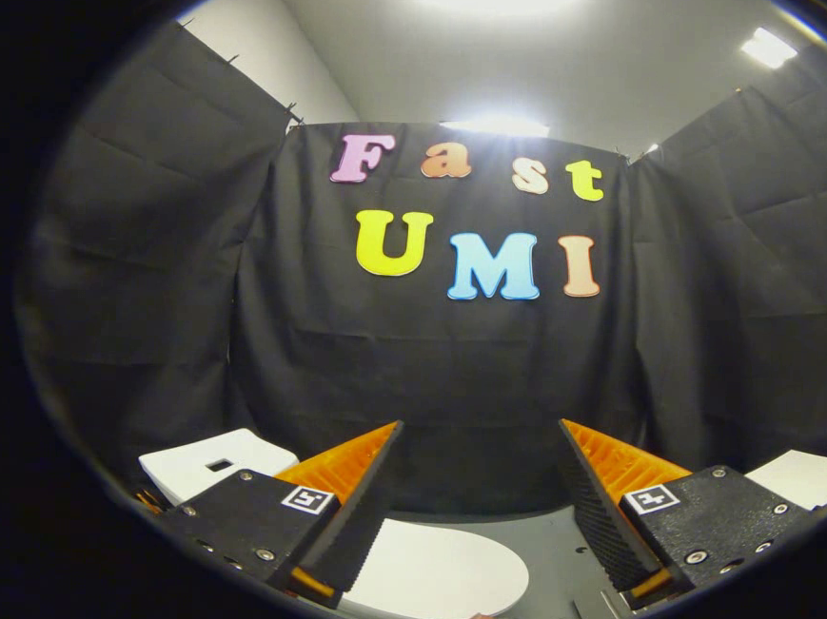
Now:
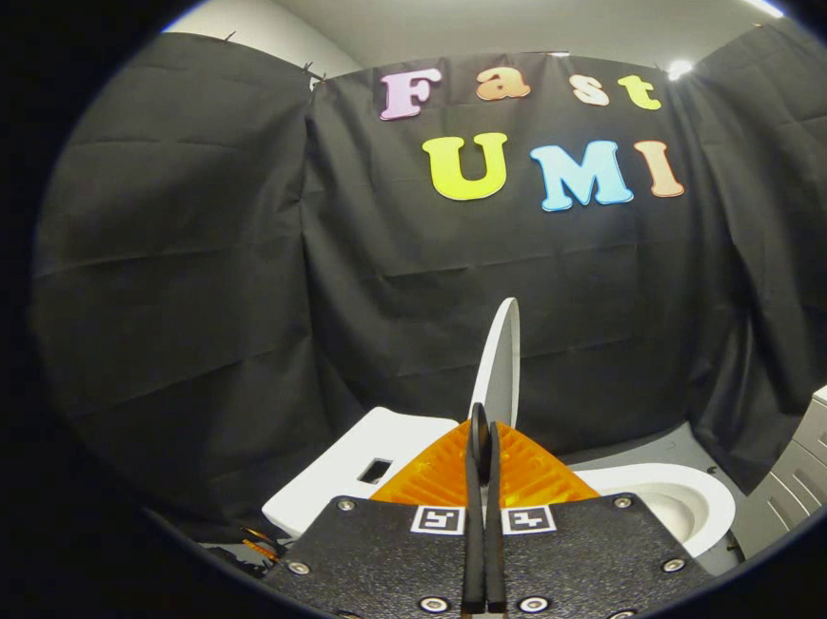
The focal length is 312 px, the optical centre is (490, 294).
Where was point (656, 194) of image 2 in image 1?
[567, 293]
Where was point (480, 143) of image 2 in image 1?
[407, 221]
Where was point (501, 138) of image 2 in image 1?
[427, 219]
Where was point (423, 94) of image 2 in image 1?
[372, 161]
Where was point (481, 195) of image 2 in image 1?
[394, 273]
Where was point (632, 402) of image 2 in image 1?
[509, 487]
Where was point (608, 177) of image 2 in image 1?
[518, 272]
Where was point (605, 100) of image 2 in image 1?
[544, 188]
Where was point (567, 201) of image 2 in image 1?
[472, 291]
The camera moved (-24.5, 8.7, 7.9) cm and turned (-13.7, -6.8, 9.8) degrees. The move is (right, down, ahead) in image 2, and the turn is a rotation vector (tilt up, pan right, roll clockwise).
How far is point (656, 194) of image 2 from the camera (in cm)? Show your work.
Same point in image 1: (567, 293)
Lens distortion: too large to triangulate
Depth ≈ 108.0 cm
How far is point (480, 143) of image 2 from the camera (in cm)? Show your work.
Same point in image 1: (407, 221)
Lens distortion: too large to triangulate
Depth ≈ 109.3 cm
